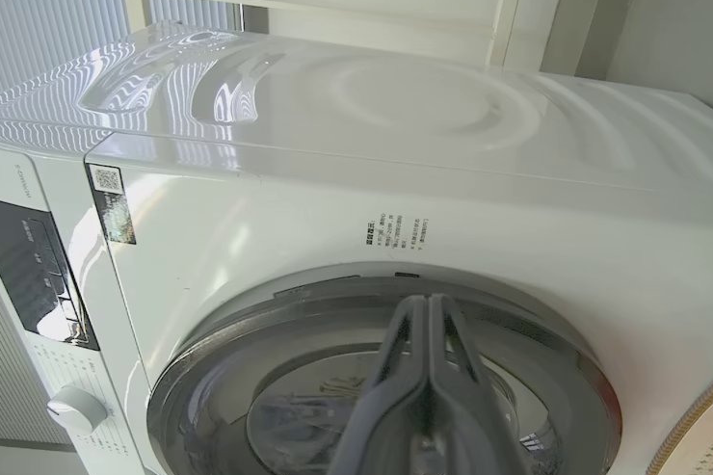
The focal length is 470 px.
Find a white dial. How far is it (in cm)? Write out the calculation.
Location: (77, 410)
Edges: (57, 392), (93, 428)
Size in pixels = sqrt((93 - 57)^2 + (428 - 392)^2) = 51 px
True size: about 5.4 cm
Depth = focal length * true size / size in pixels = 470 * 5.4 / 51 = 49.8 cm
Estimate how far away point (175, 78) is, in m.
0.511
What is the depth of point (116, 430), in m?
0.526
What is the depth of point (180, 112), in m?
0.439
